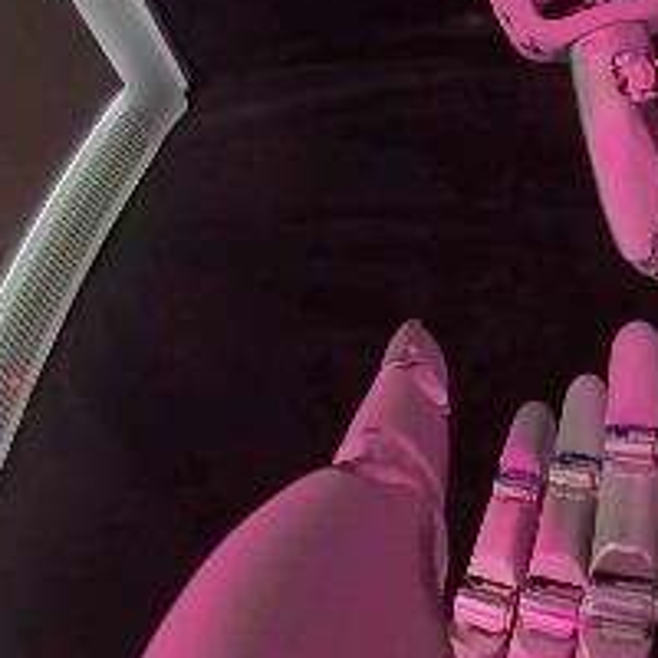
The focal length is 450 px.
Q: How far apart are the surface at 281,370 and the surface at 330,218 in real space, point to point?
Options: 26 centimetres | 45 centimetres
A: 26 centimetres
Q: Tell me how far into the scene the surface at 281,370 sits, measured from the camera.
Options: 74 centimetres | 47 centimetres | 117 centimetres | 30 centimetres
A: 74 centimetres
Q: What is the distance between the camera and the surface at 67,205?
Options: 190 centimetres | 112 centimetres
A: 112 centimetres
